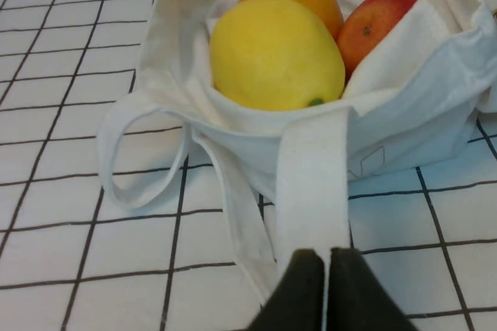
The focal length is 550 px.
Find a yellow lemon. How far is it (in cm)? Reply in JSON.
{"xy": [277, 63], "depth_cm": 25.6}
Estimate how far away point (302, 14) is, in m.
0.275
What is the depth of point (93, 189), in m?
0.330
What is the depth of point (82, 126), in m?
0.377
